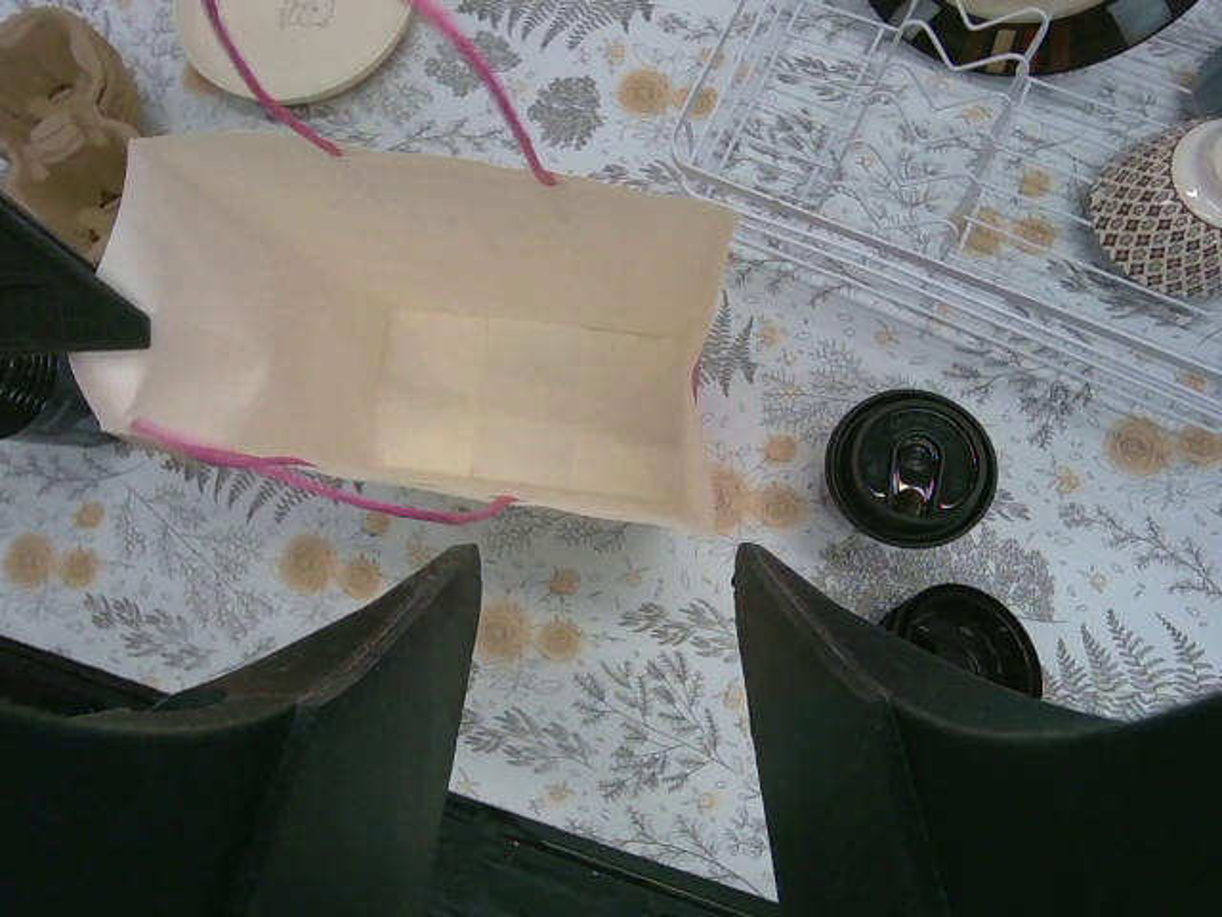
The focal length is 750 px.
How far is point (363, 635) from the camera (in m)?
0.096
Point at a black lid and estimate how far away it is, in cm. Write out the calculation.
Pixel: (909, 469)
Edge pixels: (825, 469), (995, 469)
Size in pixels = 995 - 825 = 170 px
True size: about 8.9 cm
Depth = focal length * true size / size in pixels = 750 * 8.9 / 170 = 39.3 cm
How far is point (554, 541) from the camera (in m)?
0.517
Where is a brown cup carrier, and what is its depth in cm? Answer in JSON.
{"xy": [69, 100], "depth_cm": 57.3}
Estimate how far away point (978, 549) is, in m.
0.492
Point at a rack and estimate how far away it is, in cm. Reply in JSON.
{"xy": [919, 182], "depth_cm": 53.6}
